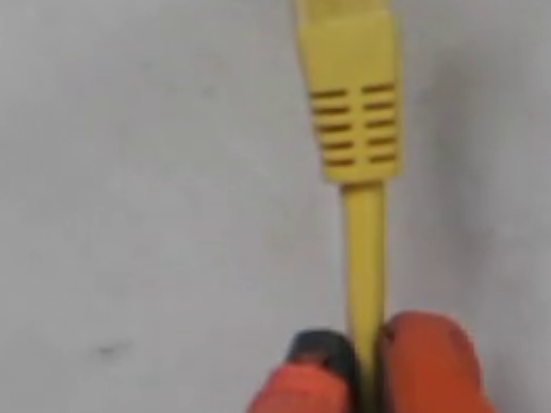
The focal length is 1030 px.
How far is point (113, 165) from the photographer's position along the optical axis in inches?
5.93

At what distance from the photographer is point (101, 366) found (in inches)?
6.03

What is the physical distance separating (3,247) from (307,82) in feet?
0.205

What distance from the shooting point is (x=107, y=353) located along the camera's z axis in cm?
15.3

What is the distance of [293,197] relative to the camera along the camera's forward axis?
14.9 centimetres

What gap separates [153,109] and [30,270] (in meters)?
0.029

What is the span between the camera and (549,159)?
149mm

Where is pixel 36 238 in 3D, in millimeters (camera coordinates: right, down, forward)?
(-34, 4, 152)

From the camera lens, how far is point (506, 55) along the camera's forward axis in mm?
147

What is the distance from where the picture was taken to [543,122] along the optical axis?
0.149 m

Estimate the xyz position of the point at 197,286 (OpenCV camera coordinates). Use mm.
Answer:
(-11, 12, 151)

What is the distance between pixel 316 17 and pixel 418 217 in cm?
4.8

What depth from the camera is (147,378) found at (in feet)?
0.501

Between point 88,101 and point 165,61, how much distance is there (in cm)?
1.2

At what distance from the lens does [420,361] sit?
0.104 m

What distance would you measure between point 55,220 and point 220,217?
2.4 cm

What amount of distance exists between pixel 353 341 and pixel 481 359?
0.155 ft

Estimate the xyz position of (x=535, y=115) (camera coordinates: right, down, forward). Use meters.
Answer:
(0.038, -0.013, 0.148)
